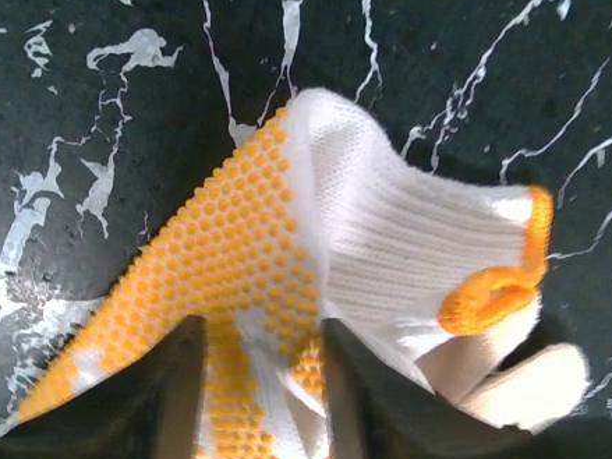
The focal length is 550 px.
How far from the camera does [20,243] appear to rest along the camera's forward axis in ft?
0.480

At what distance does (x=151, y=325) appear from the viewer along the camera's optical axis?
0.455 feet

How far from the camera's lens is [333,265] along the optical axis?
153 mm

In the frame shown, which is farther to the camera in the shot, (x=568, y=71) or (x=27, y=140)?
(x=568, y=71)

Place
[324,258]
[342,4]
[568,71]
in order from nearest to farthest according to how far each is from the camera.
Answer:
[324,258] → [342,4] → [568,71]

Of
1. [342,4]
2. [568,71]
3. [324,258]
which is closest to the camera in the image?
[324,258]

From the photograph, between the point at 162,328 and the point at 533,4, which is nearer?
the point at 162,328

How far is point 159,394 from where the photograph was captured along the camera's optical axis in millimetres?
88

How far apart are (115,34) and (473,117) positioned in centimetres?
10.5

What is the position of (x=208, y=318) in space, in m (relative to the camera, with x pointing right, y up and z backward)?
(-0.024, -0.022, -0.135)

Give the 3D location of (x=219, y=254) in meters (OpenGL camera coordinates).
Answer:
(-0.022, -0.006, -0.134)

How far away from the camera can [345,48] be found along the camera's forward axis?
154 mm

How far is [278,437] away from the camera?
12.9 centimetres

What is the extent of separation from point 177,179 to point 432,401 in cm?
9.5

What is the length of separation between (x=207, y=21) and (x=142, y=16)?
0.64 inches

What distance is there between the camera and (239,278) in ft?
0.435

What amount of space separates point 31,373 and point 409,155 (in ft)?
0.432

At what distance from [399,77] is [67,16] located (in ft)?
0.296

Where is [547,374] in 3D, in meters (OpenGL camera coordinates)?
(0.081, -0.049, -0.186)

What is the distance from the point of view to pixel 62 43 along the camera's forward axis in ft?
0.446

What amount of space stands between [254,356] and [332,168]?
0.052 metres

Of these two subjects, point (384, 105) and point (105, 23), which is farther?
point (384, 105)

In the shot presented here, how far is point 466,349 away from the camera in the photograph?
17.4 cm
